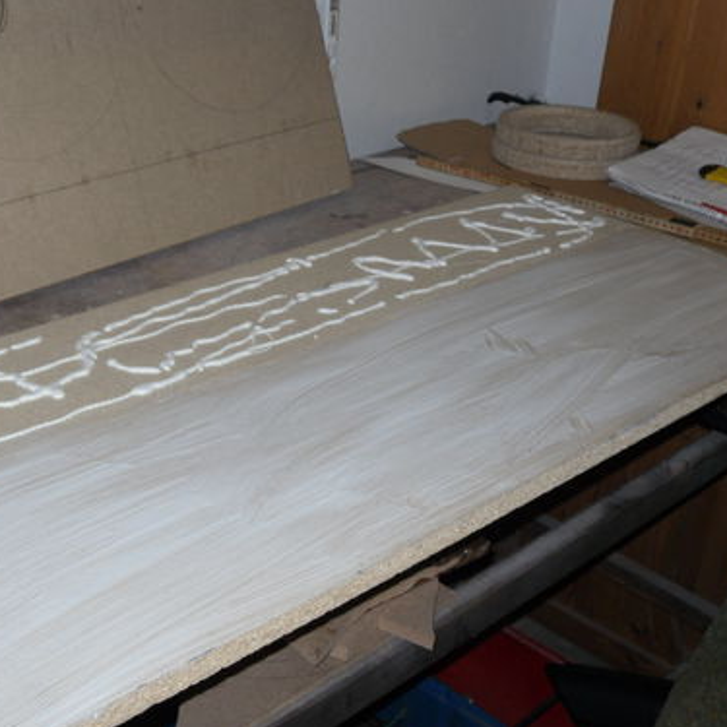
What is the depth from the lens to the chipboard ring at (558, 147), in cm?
186.2
